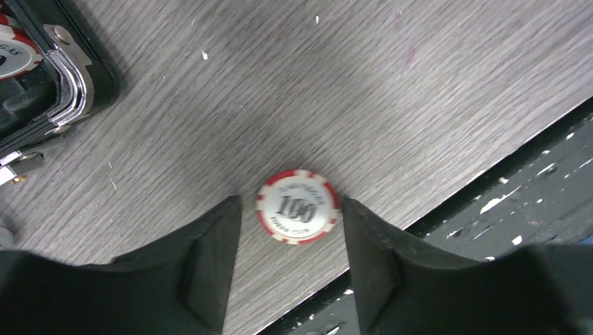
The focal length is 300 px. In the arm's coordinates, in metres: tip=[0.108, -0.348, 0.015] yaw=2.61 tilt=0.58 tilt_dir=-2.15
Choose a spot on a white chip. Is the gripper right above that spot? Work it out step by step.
White chip: at (297, 197)
Where the gripper would land: (290, 205)
Error right in the picture: about 0.003 m
Error up in the picture: about 0.007 m
Picture right, in the arm's axes = (cos(yaw), sin(yaw)) = (cos(2.61), sin(2.61)) = (-0.862, 0.507)
Picture up, in the arm's axes = (-sin(yaw), cos(yaw)) = (-0.507, -0.862)
Move = error right * picture right + error up * picture up = 0.003 * (-0.862, 0.507) + 0.007 * (-0.507, -0.862) = (-0.006, -0.005) m
Target = tip + move = (0.108, -0.348) + (-0.006, -0.005) = (0.102, -0.353) m
Distance to move = sqrt((-0.006)^2 + (-0.005)^2) = 0.008 m
Lined up (within 0.02 m)? 0.008 < 0.02, so yes
